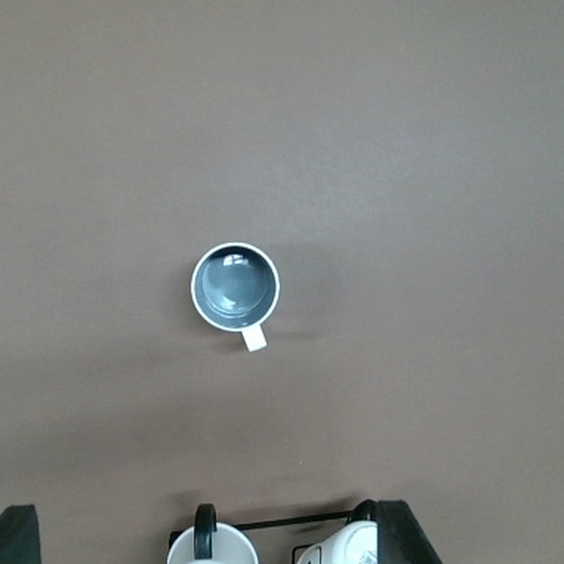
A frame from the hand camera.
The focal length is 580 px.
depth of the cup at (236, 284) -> I'd say 61.6 centimeters.
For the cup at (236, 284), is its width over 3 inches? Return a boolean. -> true
